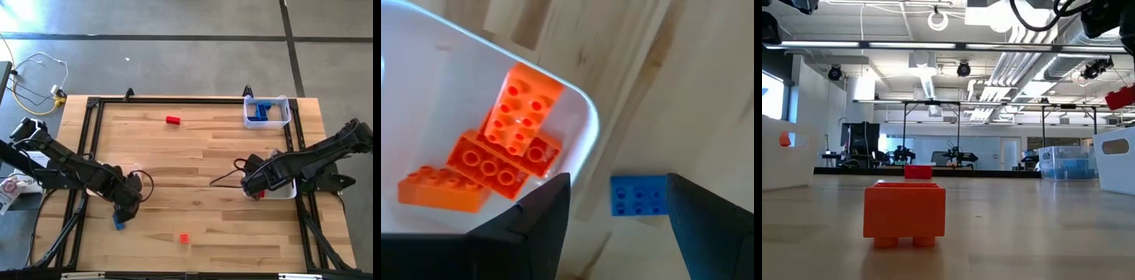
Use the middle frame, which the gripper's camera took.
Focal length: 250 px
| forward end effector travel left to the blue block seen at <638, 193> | 9.9 cm |
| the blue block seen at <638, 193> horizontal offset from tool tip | 2.5 cm to the right |
